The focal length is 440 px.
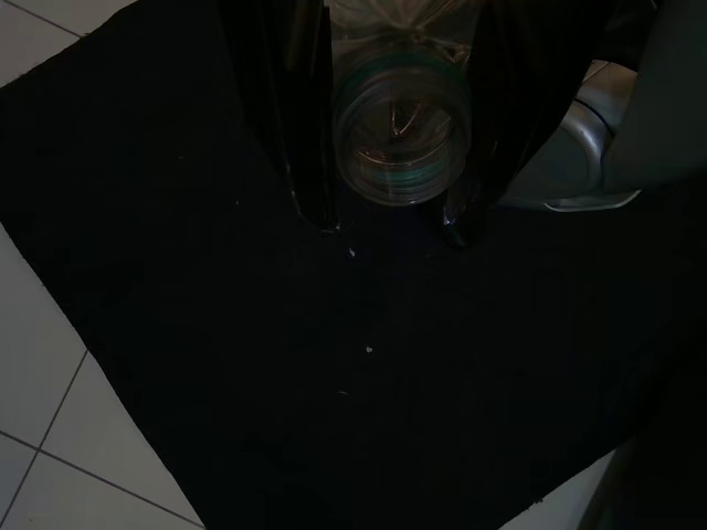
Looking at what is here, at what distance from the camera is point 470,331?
2.200 feet

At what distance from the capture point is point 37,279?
63.4 cm

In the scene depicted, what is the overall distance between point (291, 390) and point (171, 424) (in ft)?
0.577

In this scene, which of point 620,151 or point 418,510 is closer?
point 620,151

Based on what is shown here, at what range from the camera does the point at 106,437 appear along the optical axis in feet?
2.071

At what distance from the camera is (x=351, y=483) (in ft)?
2.137

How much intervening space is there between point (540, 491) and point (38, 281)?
2.566 ft

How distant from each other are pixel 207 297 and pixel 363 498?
369mm

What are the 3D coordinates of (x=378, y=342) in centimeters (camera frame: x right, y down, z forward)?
(3.0, 10.7, 66.7)

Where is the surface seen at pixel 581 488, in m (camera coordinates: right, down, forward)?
(0.327, 0.320, 0.659)

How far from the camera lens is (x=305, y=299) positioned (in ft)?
2.169

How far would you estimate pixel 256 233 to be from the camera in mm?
656

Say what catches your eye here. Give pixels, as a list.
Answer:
- clear round bottle (401, 138)

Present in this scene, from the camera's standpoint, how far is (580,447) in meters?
0.658

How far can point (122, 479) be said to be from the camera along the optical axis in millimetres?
629

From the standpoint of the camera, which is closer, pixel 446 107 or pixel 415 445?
pixel 446 107

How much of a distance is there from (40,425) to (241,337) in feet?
0.992

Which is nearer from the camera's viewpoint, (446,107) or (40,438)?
(446,107)
